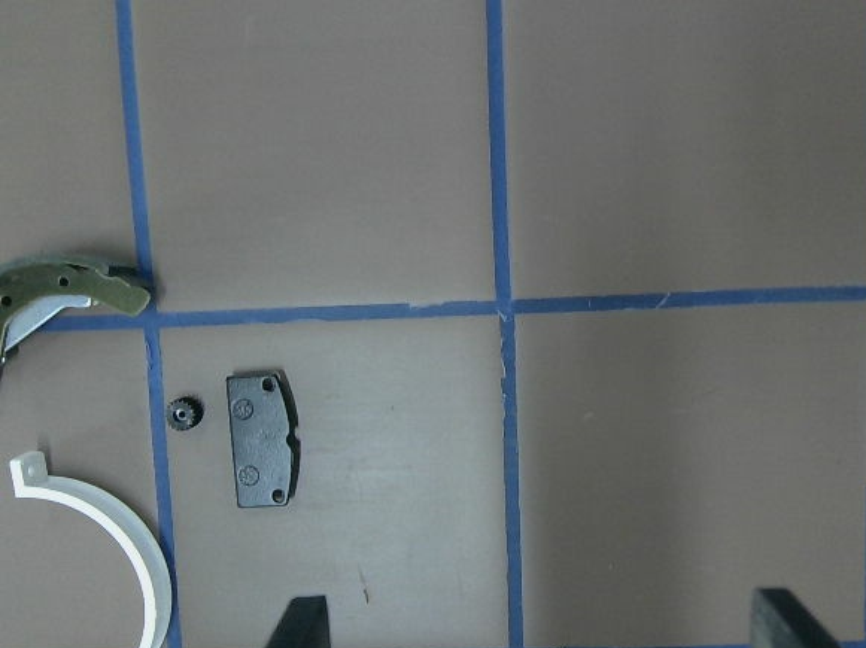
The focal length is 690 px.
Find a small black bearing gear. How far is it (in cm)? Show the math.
Pixel: (184, 413)
Edges: (166, 413), (203, 413)
Apparent size = 203 - 166 = 37 px
True size ≈ 2.3 cm
Distance = focal length * true size / apparent size = 690 * 2.3 / 37 = 42.9 cm
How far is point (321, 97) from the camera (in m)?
0.446
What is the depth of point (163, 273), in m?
0.461
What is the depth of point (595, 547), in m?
0.468
